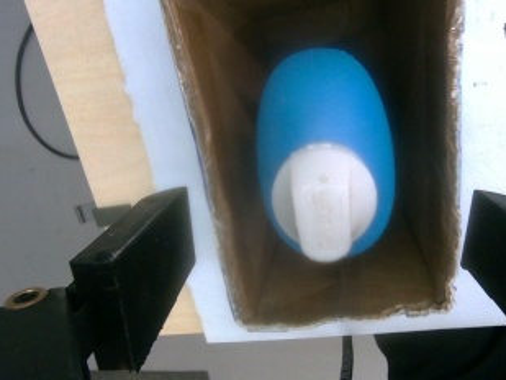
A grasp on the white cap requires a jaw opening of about 0.031 m.
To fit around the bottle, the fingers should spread 0.049 m.
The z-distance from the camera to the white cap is 0.100 m.
